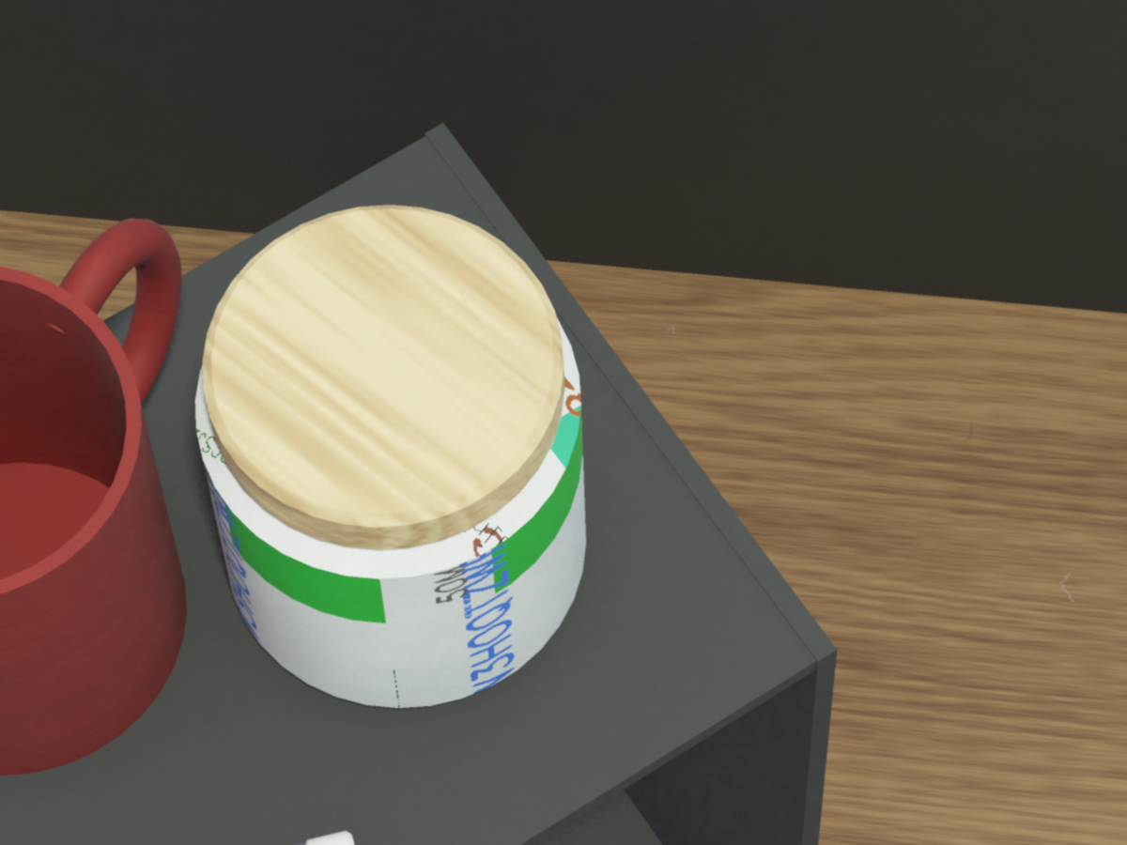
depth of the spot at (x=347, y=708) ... 933 millimetres
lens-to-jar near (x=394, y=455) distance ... 855 millimetres
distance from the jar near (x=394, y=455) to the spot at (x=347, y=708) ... 97 millimetres
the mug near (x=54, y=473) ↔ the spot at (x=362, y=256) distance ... 118 millimetres
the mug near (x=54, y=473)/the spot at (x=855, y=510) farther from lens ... the spot at (x=855, y=510)
